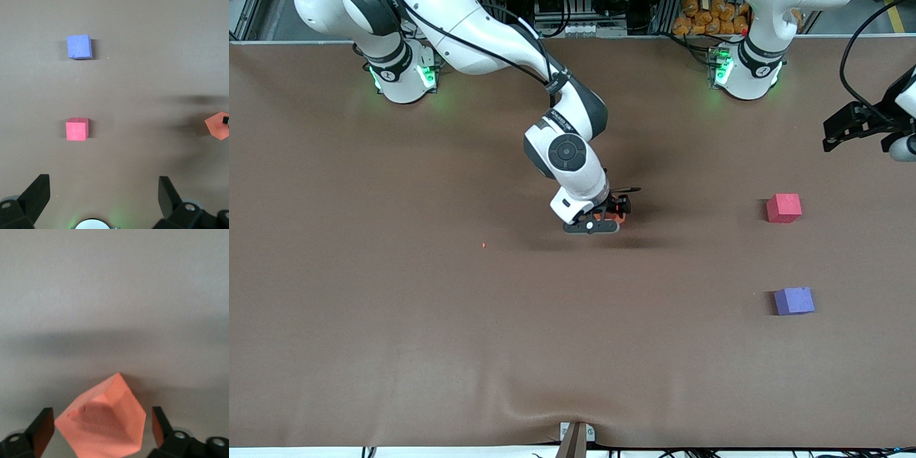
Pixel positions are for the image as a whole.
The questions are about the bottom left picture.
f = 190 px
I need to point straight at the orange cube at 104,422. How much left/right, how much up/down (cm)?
0.2 to the right, then 0.3 down

